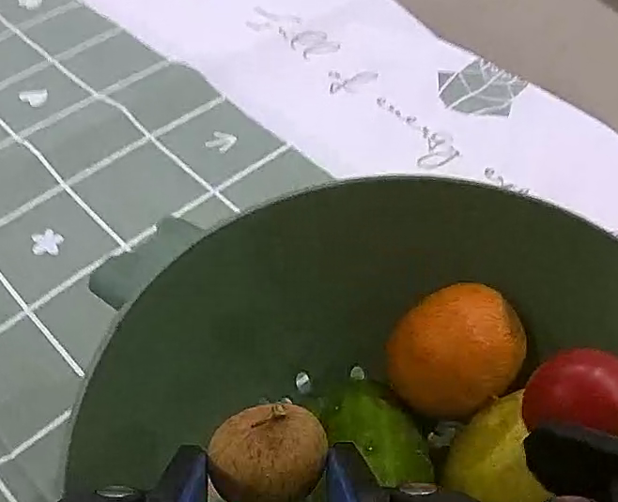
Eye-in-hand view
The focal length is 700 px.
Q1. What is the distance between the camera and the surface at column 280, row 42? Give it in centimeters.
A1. 39.2 cm

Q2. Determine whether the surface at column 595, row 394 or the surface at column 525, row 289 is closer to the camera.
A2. the surface at column 595, row 394

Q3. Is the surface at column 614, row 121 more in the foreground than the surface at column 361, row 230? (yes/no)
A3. no

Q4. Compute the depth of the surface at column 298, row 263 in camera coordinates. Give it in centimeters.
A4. 21.1 cm

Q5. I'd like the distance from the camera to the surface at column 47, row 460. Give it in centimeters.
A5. 22.0 cm

